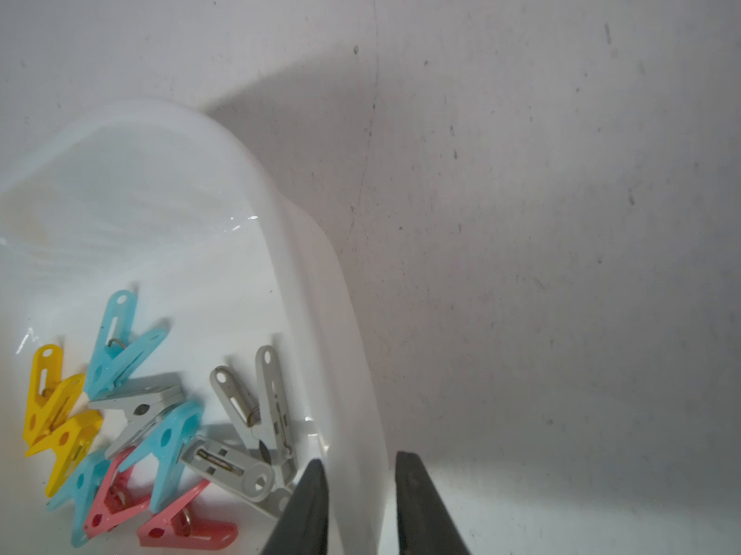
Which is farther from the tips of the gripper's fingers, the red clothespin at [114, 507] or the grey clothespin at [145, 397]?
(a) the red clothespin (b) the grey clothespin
a
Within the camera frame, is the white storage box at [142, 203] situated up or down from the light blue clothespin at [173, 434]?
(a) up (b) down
a
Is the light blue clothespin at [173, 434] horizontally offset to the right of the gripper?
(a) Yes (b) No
b
